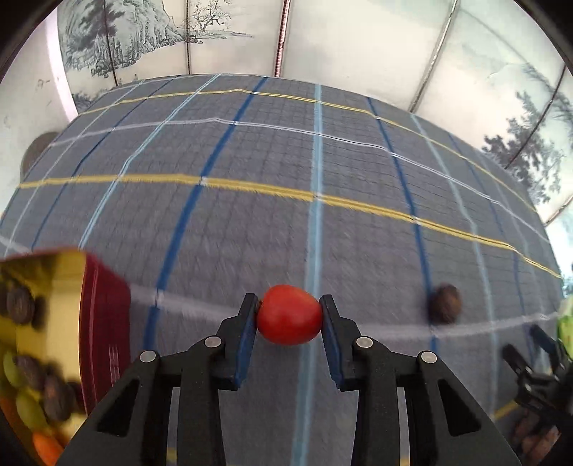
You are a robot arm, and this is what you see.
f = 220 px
How far off is the plaid cloth at (251,222) from whoever took this picture?

The plaid cloth at (251,222) appears at a camera distance of 169 millimetres.

How far off is the spot at pixel (293,147) from whoever took this picture?

The spot at pixel (293,147) appears at a camera distance of 224 millimetres.

How far off is the spot at pixel (427,286) from whoever took this picture?

The spot at pixel (427,286) appears at a camera distance of 159 millimetres.

How far off is the spot at pixel (450,203) from whoever took this picture?

The spot at pixel (450,203) appears at a camera distance of 222 millimetres.

How far off is the spot at pixel (293,77) from whoever took this picture?

The spot at pixel (293,77) appears at a camera distance of 595 millimetres.

How far off is the spot at pixel (474,271) from whoever took this picture?

The spot at pixel (474,271) appears at a camera distance of 175 millimetres.

In this picture, how far from the camera is the spot at pixel (275,380)?

The spot at pixel (275,380) has a depth from the camera of 115 millimetres.

